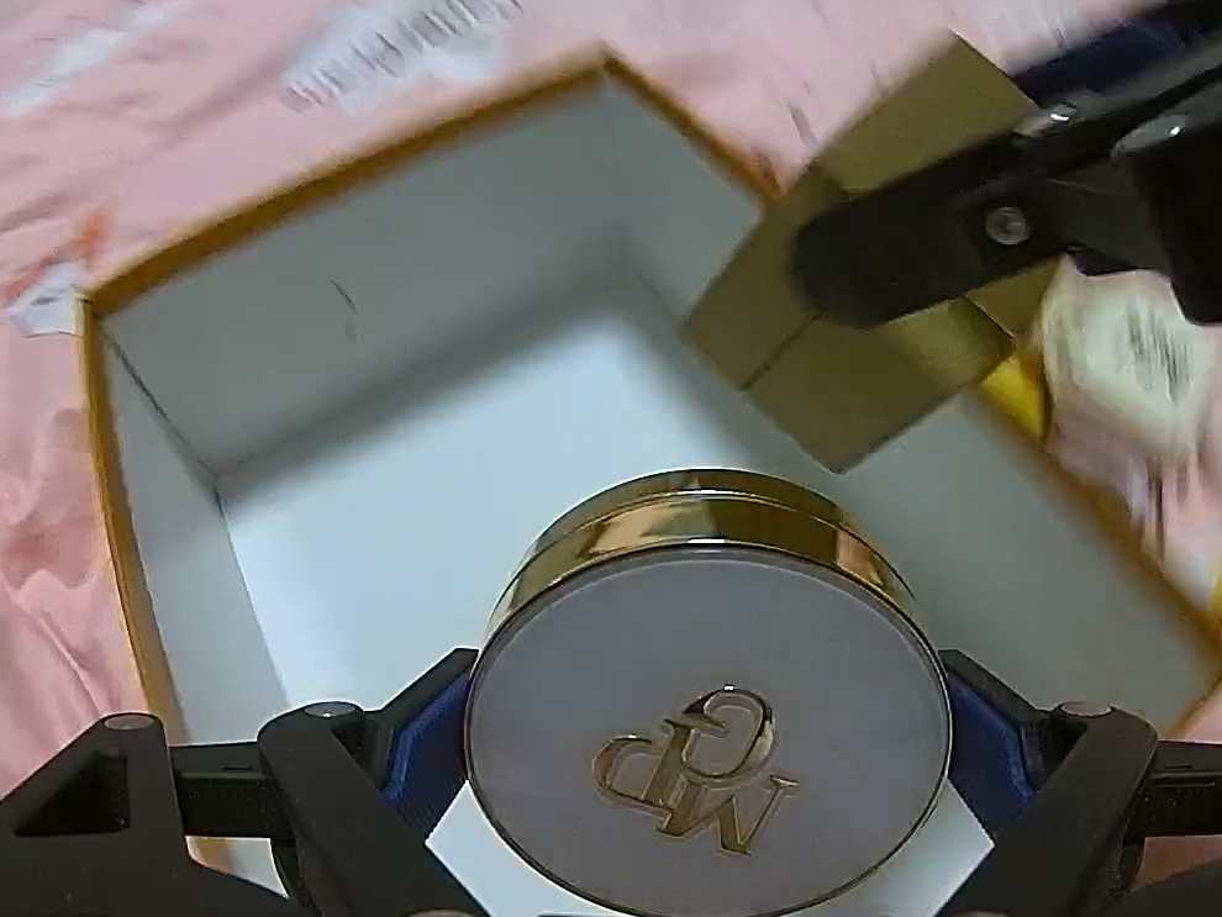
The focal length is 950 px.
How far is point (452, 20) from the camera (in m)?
0.60
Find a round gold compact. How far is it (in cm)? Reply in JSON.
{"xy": [707, 717], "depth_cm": 11.6}
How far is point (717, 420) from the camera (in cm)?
38.9
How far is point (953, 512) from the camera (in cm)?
28.2
